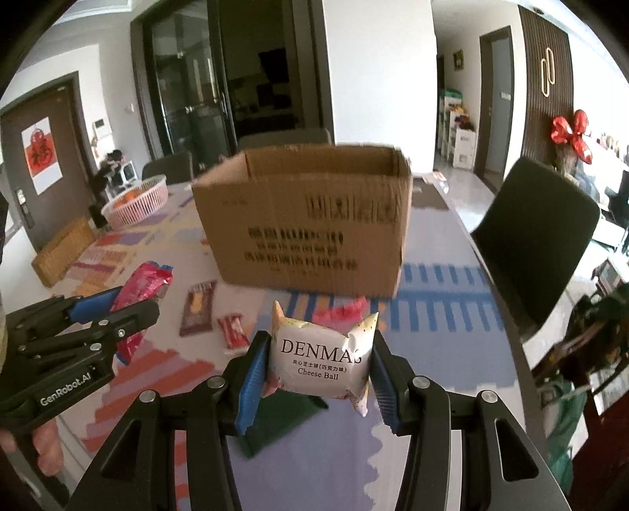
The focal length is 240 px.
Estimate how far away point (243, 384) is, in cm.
7.0
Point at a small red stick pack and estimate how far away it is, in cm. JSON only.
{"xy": [234, 332], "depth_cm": 24.8}
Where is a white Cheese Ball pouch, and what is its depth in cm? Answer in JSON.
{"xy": [320, 362], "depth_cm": 9.6}
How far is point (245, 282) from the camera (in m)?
0.318
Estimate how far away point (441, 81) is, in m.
2.927
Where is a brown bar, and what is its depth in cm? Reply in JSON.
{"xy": [199, 311], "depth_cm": 28.7}
